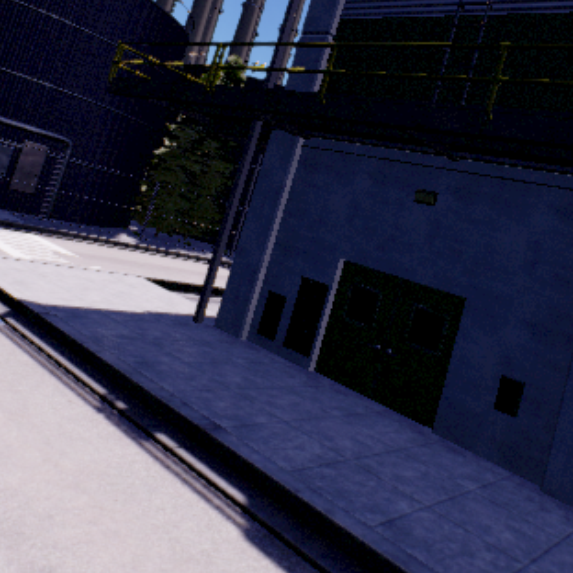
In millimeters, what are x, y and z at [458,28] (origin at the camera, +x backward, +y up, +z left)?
(-11042, 5290, -3519)

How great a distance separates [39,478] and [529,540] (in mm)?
5545

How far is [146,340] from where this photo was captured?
38.3ft

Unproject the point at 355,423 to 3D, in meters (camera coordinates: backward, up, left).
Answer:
(-10.14, -2.13, -1.17)

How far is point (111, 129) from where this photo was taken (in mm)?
30399

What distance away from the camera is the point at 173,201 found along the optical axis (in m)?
35.2

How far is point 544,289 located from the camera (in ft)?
31.5

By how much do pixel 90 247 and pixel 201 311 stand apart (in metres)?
11.8

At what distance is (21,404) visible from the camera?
8148 millimetres

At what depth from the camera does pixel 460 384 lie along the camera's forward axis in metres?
10.5

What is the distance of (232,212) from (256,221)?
0.63m

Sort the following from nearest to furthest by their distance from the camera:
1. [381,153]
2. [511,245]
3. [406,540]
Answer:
[406,540]
[511,245]
[381,153]

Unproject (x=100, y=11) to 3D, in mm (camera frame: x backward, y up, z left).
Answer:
(-27620, 13485, 9103)

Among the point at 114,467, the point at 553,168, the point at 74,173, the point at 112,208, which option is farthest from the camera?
the point at 112,208

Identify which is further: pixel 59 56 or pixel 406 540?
pixel 59 56

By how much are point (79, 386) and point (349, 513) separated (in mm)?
4511

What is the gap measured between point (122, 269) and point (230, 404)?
12.9 m

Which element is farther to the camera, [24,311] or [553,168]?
[24,311]

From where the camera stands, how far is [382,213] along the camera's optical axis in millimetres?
11893

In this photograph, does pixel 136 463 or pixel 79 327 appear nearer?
pixel 136 463

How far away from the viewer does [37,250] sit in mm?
20038

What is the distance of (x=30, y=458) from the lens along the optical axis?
6917 mm

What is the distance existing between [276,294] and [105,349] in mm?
4354
